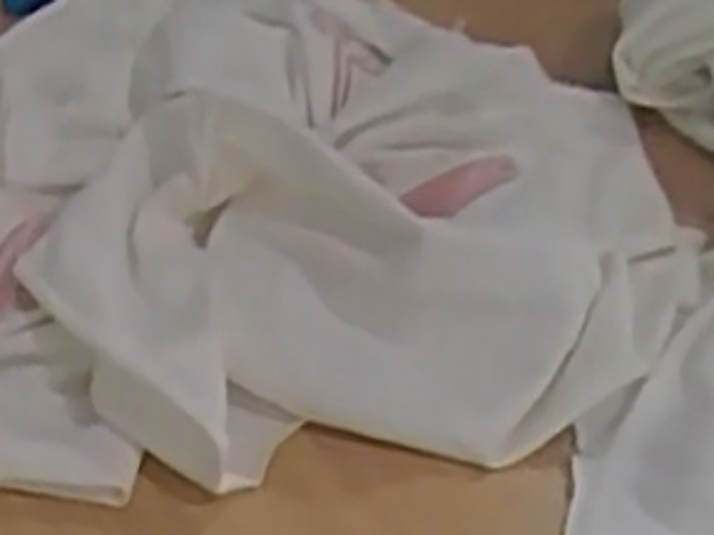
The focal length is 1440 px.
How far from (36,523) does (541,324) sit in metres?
0.220

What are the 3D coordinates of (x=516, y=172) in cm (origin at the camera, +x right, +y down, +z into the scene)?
(7.8, -4.7, 72.1)

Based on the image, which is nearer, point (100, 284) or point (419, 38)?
point (100, 284)

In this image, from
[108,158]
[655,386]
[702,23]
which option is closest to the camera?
[655,386]

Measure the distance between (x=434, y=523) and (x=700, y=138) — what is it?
311 mm

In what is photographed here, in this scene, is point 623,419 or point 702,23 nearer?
point 623,419

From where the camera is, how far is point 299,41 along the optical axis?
70.6 centimetres

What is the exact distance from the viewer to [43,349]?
0.598 metres

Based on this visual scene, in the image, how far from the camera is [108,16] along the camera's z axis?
32.35 inches

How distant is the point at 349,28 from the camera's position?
75.8cm

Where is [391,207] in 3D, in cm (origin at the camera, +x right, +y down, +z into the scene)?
(1.4, -2.5, 59.7)

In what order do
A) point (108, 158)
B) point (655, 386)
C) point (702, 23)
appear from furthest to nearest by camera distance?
1. point (702, 23)
2. point (108, 158)
3. point (655, 386)

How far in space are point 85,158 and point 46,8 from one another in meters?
0.201

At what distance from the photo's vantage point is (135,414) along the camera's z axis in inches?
22.81

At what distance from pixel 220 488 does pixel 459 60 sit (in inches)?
9.92

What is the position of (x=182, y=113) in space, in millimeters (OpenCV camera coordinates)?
(-76, -68, 626)

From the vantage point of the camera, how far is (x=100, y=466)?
1.863 feet

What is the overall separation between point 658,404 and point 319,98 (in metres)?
0.229

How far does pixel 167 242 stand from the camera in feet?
2.038

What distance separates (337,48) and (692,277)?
201 millimetres

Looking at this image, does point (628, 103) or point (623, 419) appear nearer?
point (623, 419)

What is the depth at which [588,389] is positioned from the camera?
59.9cm

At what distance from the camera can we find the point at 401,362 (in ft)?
2.010
